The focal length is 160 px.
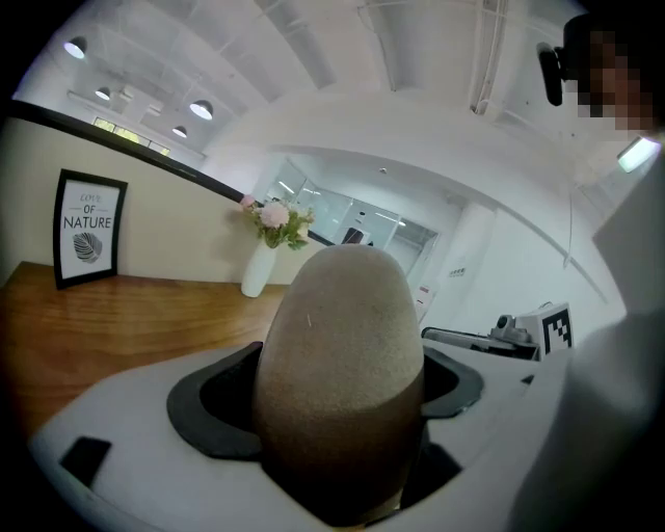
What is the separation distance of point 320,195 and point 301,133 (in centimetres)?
194.6

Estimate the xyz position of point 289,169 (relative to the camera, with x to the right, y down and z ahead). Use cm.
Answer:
(-99.8, -221.0, 323.8)

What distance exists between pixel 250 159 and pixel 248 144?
381 millimetres

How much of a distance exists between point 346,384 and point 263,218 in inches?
14.52

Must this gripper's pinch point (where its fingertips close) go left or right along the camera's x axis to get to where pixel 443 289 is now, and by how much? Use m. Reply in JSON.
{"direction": "right", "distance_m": 1.509}

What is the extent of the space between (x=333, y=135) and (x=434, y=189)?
2312mm

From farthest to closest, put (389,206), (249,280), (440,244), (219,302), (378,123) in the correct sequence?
(389,206) > (440,244) > (378,123) > (249,280) > (219,302)

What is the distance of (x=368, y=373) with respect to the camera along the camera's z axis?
0.231 feet

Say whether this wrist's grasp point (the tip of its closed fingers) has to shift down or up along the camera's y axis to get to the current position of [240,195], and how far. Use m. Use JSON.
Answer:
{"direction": "up", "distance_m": 0.270}

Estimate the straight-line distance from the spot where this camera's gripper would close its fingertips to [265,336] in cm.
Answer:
31.1

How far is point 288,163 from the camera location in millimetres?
3141

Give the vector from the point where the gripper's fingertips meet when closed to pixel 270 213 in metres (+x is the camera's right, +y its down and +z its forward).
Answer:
(-0.153, -0.175, 0.234)

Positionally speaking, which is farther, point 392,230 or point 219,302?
point 392,230

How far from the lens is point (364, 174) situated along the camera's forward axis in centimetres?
335.8

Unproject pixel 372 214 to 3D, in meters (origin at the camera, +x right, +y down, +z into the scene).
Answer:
(0.927, -1.179, 3.489)

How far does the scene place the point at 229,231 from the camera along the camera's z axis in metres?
0.428

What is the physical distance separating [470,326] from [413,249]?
9.504 ft

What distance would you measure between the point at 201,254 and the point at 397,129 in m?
2.275

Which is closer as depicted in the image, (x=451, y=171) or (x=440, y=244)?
(x=451, y=171)

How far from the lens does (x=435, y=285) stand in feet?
7.415

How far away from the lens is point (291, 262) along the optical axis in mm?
740

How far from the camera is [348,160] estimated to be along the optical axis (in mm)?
1959

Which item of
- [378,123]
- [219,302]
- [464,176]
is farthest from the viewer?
[378,123]

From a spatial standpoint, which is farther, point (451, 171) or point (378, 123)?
point (378, 123)

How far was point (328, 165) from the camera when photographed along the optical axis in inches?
141.00

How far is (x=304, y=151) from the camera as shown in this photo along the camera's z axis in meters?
2.184

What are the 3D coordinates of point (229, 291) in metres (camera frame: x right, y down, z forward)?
(-0.318, 0.081, 0.428)
